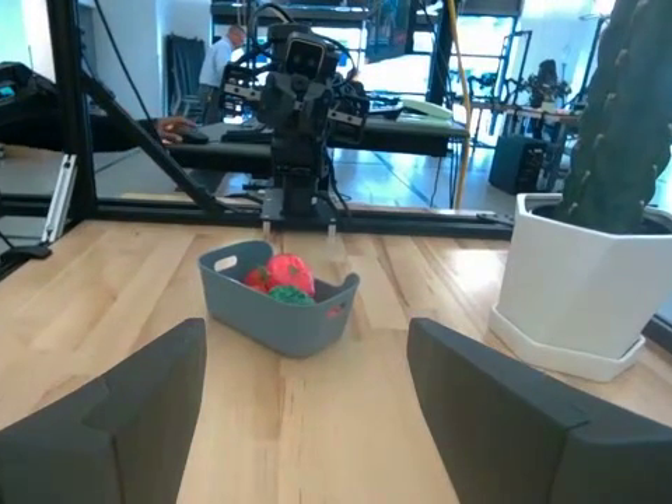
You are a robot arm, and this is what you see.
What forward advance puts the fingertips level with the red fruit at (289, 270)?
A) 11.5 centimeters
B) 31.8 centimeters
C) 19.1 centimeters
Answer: B) 31.8 centimeters
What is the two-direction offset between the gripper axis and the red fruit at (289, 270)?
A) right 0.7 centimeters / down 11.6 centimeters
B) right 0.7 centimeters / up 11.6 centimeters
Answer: A) right 0.7 centimeters / down 11.6 centimeters
